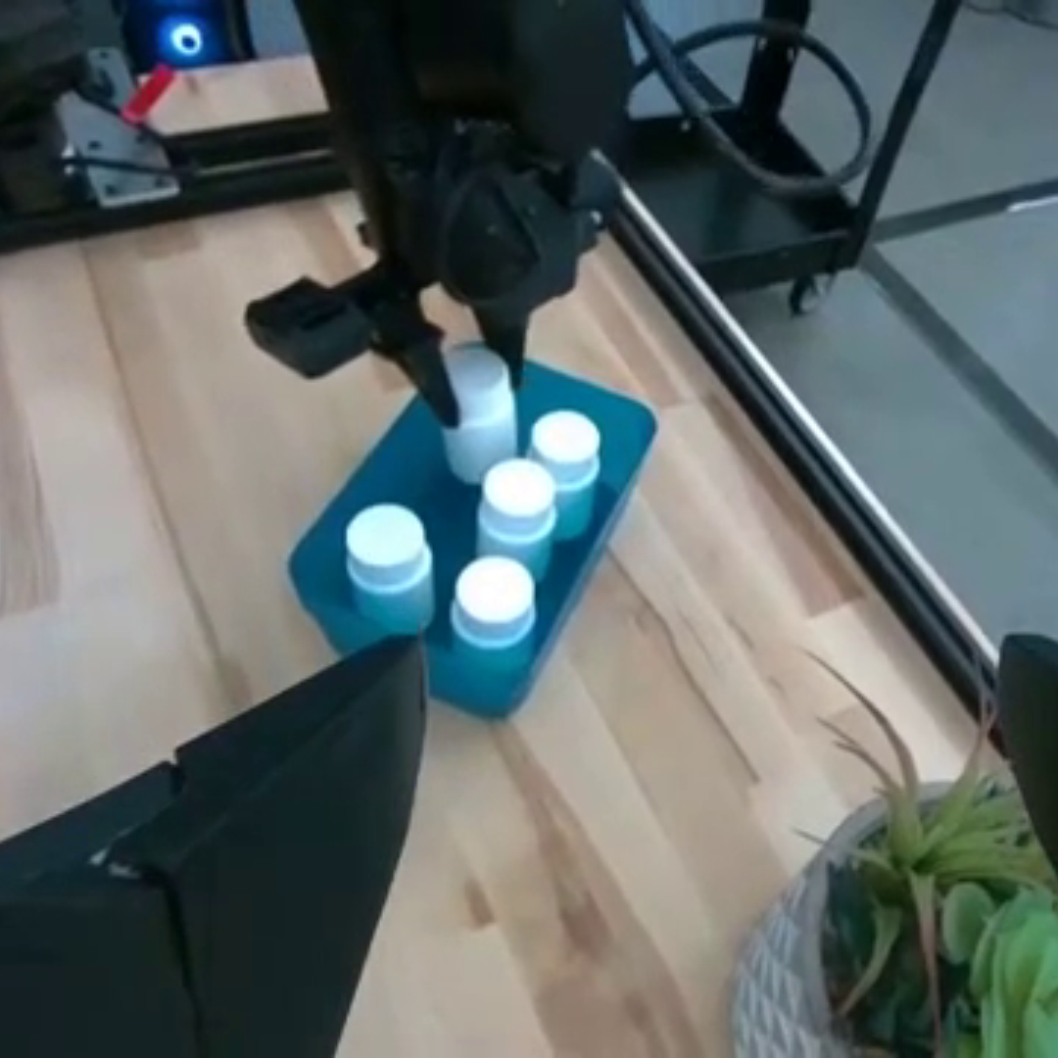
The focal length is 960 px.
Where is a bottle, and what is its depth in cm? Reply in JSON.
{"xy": [565, 439], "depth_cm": 50.3}
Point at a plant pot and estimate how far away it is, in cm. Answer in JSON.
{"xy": [780, 994], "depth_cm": 33.6}
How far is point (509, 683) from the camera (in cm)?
44.5
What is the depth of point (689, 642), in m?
0.526
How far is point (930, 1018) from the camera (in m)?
0.285
